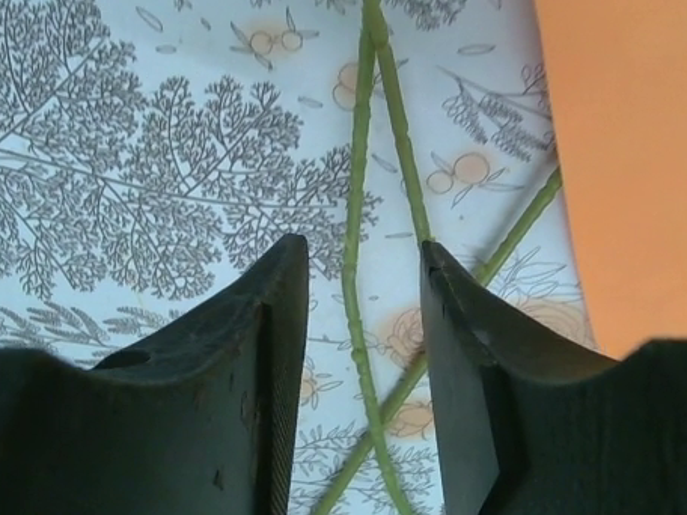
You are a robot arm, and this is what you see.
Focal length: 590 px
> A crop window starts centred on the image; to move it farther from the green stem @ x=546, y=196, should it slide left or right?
left
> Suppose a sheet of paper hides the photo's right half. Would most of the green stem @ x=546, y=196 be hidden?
yes
